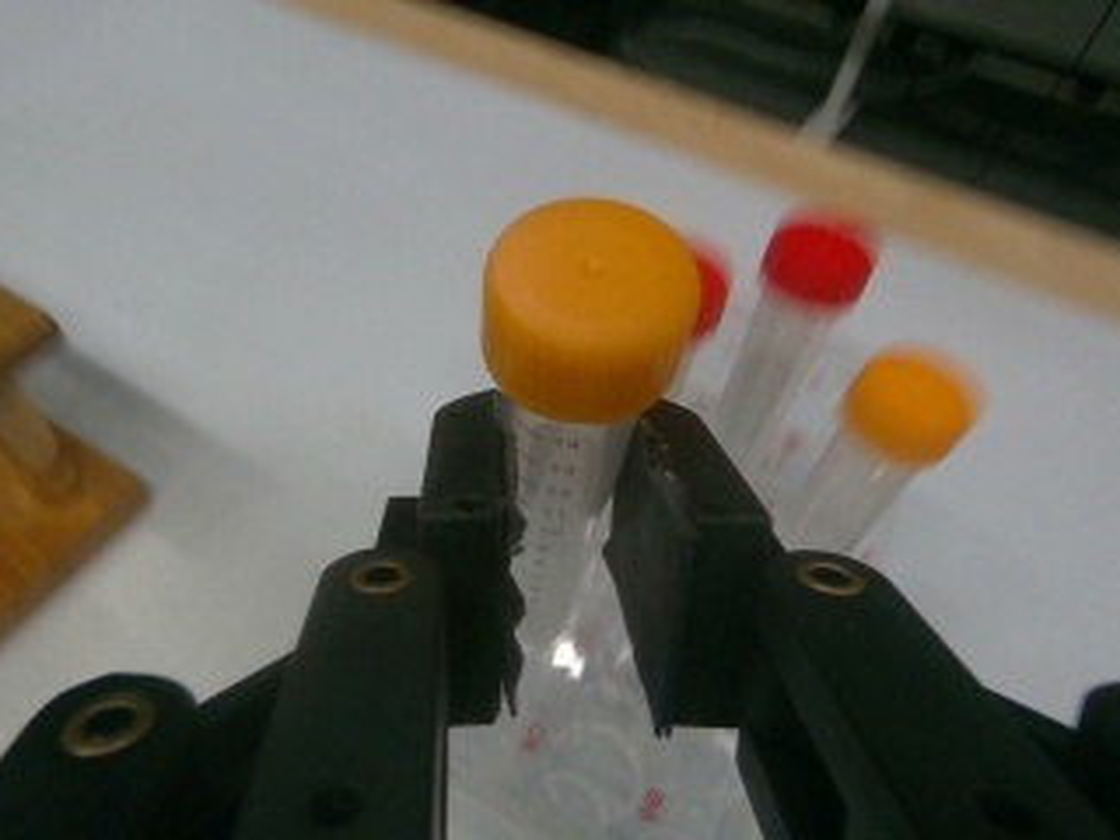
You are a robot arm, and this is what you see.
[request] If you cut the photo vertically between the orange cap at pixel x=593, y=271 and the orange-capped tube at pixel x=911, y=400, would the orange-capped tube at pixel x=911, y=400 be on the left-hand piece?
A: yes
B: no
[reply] B
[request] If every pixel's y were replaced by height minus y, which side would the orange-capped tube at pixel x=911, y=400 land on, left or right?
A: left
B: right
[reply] B
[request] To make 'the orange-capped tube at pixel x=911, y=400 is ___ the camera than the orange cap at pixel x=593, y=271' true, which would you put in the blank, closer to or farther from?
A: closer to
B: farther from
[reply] B
